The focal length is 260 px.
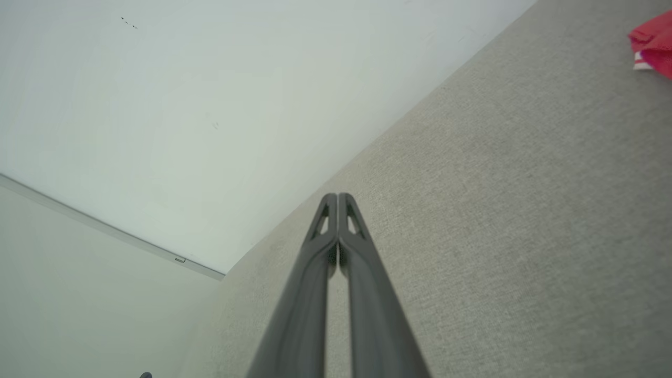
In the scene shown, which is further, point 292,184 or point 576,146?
point 292,184

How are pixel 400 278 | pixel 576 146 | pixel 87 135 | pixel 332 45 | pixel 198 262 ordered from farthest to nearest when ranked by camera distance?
1. pixel 198 262
2. pixel 87 135
3. pixel 332 45
4. pixel 400 278
5. pixel 576 146

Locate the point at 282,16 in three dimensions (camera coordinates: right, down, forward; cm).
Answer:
(-10.4, -33.8, 50.3)

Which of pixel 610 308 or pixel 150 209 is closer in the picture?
pixel 610 308

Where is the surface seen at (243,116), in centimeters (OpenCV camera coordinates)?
(-22.7, -17.4, 63.9)

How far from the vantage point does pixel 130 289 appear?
0.90 meters

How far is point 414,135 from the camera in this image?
1.163 ft

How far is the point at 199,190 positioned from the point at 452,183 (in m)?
0.78

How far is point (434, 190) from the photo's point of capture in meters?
0.26

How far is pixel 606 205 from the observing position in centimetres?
14.8

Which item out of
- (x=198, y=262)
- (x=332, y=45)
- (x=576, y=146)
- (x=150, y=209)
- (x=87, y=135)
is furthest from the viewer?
(x=198, y=262)

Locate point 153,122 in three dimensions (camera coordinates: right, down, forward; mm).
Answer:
(-481, -169, 671)

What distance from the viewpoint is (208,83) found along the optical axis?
59.6 centimetres

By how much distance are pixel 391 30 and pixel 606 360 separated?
55.5 centimetres

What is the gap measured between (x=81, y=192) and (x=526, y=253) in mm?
1234

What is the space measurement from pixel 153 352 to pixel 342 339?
97.1 centimetres

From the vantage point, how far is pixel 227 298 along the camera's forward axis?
58.2 cm

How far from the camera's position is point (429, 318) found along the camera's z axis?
19.4cm

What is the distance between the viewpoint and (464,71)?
36.6cm

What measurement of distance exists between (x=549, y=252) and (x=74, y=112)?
1.02 meters

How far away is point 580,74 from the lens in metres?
0.21

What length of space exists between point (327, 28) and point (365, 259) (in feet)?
1.82

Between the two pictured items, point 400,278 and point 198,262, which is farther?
point 198,262
